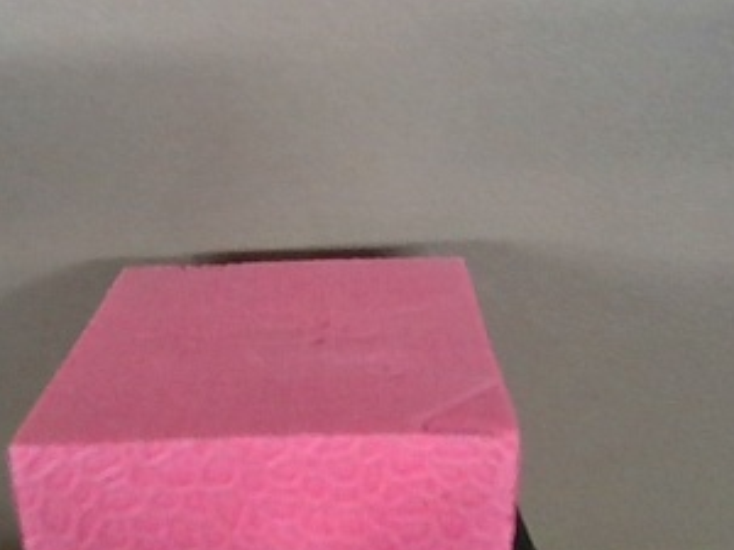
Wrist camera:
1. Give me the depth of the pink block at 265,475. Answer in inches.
4.3 inches.
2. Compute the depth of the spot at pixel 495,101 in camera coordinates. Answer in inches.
6.9 inches.
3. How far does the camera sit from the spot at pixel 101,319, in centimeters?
14.3 centimeters.
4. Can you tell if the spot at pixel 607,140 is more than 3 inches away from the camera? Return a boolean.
True
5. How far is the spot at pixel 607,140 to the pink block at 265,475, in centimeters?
10.1 centimeters.
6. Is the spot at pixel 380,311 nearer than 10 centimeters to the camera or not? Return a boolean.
False
